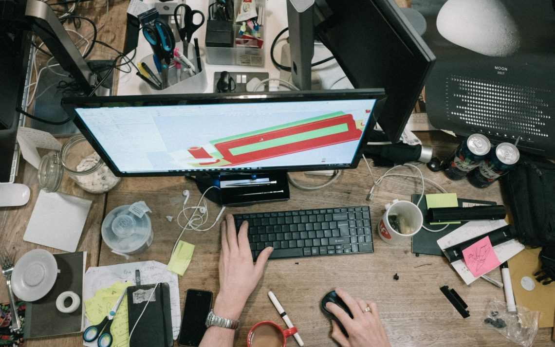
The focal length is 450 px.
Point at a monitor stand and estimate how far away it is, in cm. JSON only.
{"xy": [242, 187], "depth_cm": 110.6}
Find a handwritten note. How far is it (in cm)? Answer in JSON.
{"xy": [128, 275], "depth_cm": 103.4}
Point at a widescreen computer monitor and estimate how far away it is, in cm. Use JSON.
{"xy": [229, 134], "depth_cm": 90.1}
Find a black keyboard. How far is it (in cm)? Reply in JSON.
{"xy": [310, 231], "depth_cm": 108.0}
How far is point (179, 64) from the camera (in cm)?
111.8
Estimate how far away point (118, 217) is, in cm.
104.8
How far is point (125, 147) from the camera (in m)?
0.923
